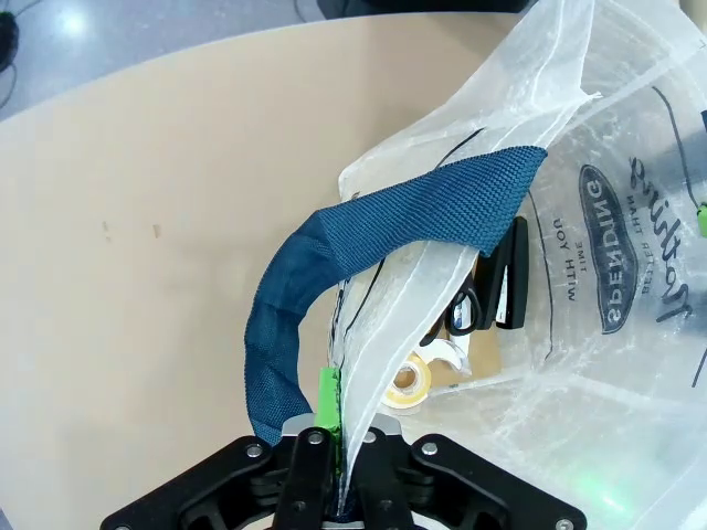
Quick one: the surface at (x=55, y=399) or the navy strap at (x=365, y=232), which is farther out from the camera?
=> surface at (x=55, y=399)
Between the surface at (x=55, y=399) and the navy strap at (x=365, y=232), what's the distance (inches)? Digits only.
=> 16.4
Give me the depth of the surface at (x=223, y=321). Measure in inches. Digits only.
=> 14.7
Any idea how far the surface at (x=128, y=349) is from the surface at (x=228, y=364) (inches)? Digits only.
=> 4.2
